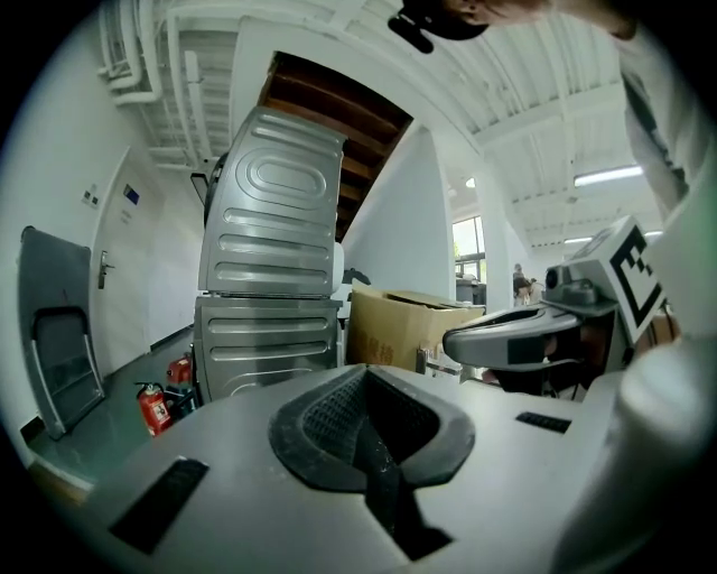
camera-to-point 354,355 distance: 89.1cm
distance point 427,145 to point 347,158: 74.3cm
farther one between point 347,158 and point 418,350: Point 347,158
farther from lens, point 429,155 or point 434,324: Point 429,155
